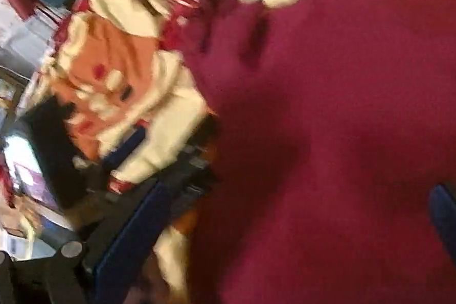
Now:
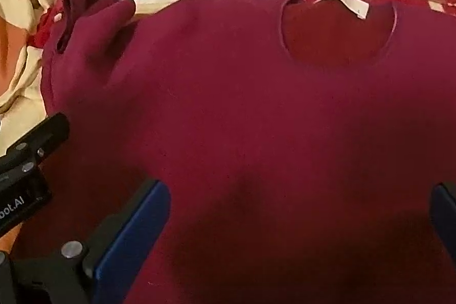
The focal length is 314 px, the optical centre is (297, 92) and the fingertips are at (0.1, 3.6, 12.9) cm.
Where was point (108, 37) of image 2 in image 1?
[247, 32]
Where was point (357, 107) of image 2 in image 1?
out of view
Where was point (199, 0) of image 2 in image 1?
out of view
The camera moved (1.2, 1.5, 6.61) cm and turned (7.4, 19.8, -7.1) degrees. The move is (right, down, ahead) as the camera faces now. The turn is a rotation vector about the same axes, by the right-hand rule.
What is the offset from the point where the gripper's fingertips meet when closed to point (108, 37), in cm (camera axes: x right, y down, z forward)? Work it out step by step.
In image 1: (247, 32)
Lens distortion: too large to triangulate
Estimated depth ≈ 25.8 cm
Right of the camera ≈ -18.1 cm
Down from the camera ≈ -5.3 cm
From the fingertips = (right, down, depth) - fingertips = (-18.1, -5.3, 25.8) - (0.1, 3.6, 12.9) = (-18.2, -8.9, 12.9) cm
If I closed now, would that point be between the fingertips? no
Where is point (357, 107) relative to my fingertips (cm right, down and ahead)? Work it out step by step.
In image 1: out of view, so can't triangulate
Estimated depth ≈ 19.7 cm
Right of the camera = (x - centre x) × depth / focal length = (357 - 297) × 19.7 / 314 = 3.8 cm
Down from the camera = (y - centre y) × depth / focal length = (107 - 92) × 19.7 / 314 = 0.9 cm
From the fingertips = (right, down, depth) - fingertips = (3.8, 0.9, 19.7) - (0.1, 3.6, 12.9) = (3.7, -2.7, 6.8) cm
If I closed now, would that point be between the fingertips? no
